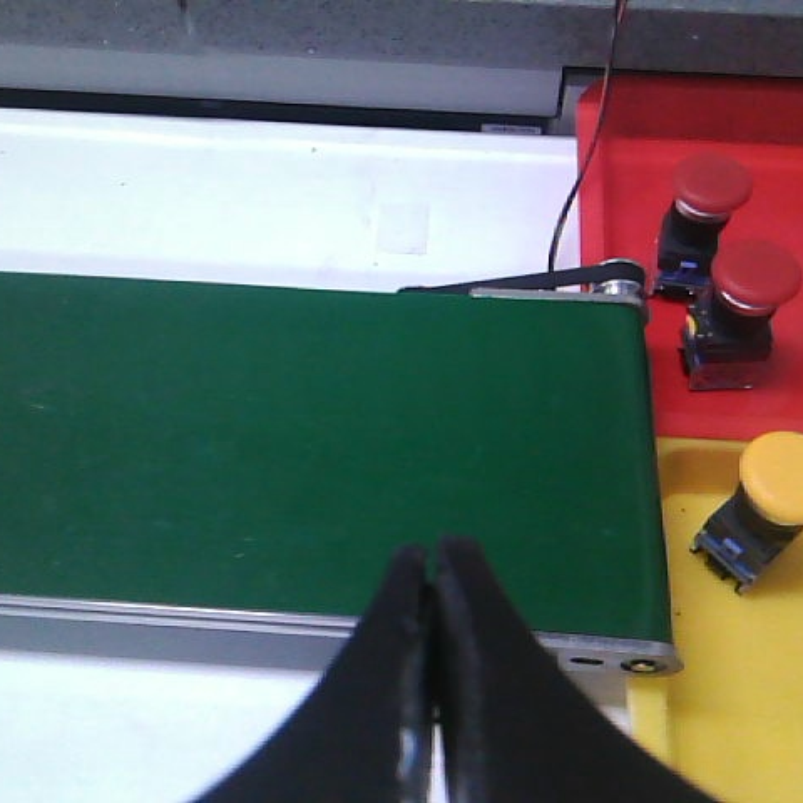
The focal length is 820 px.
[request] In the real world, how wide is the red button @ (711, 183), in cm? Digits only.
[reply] 3.6
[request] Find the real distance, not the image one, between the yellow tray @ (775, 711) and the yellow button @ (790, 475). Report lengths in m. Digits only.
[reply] 0.101
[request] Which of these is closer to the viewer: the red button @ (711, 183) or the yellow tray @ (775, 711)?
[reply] yellow tray
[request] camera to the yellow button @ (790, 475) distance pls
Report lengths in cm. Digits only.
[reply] 30.8
